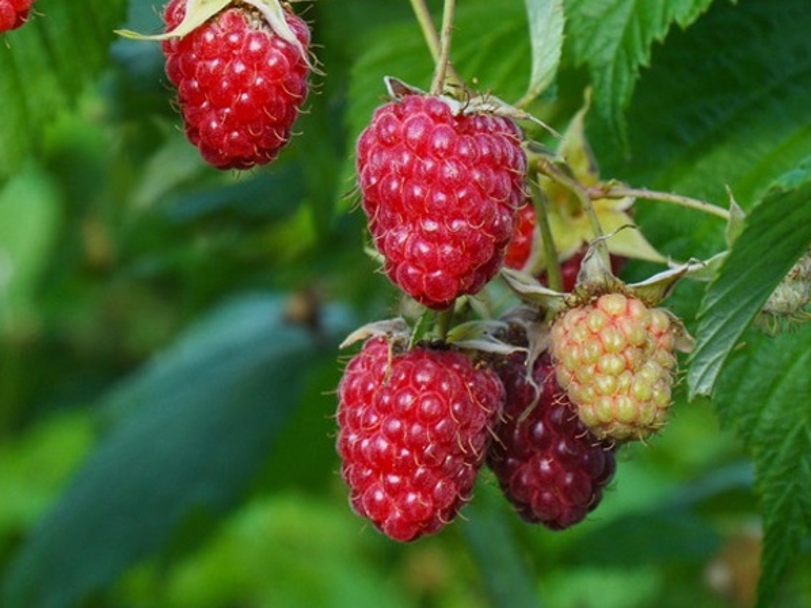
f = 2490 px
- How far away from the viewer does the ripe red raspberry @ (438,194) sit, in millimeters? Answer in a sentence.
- I'd say 264 millimeters.
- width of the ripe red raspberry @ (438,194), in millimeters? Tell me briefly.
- Maybe 17 millimeters.
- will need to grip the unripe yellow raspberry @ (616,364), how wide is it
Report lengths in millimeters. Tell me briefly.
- Around 12 millimeters across.
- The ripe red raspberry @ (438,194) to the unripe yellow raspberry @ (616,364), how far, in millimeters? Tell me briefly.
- Roughly 26 millimeters.
